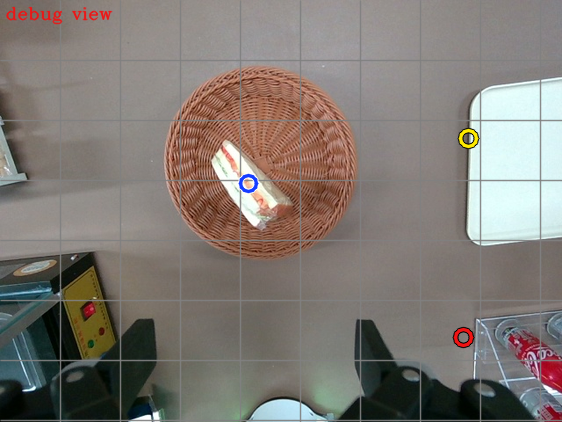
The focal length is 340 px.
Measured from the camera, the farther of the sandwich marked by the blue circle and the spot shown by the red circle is the spot shown by the red circle.
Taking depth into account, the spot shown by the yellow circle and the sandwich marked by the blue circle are 36.8 centimetres apart.
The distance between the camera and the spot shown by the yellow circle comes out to 55.3 centimetres.
